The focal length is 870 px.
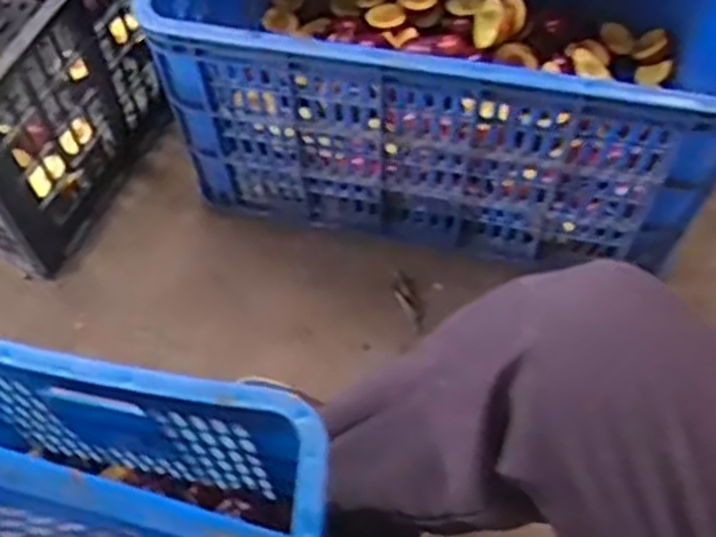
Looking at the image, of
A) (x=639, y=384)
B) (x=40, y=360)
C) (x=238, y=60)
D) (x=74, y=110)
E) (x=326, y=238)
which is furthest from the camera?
(x=326, y=238)

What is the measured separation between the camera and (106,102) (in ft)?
3.14

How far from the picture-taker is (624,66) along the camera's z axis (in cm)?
102.0

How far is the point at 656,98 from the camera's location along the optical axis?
0.68m

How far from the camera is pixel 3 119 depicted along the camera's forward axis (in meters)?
0.79

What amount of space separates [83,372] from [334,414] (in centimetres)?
23.1

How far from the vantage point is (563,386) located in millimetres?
445

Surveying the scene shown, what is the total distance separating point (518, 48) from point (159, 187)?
1.470ft

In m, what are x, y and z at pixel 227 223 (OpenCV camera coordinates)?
(-0.152, -0.052, 1.002)

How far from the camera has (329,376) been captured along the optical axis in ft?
3.02

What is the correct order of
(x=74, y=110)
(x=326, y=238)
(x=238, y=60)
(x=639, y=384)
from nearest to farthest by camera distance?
1. (x=639, y=384)
2. (x=238, y=60)
3. (x=74, y=110)
4. (x=326, y=238)

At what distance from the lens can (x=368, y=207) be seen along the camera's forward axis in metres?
0.96

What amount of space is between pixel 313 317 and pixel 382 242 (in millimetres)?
117

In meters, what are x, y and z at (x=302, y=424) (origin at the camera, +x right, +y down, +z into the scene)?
(-0.037, 0.100, 0.569)

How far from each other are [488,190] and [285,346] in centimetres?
27.3

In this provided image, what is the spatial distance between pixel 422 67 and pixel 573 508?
38.0 centimetres

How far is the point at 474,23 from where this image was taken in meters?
1.01

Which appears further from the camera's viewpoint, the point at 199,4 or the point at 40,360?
the point at 199,4

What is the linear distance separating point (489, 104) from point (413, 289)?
0.28 m

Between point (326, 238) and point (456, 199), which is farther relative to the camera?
point (326, 238)

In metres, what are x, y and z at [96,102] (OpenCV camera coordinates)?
(-0.289, -0.184, 0.936)

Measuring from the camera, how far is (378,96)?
772mm
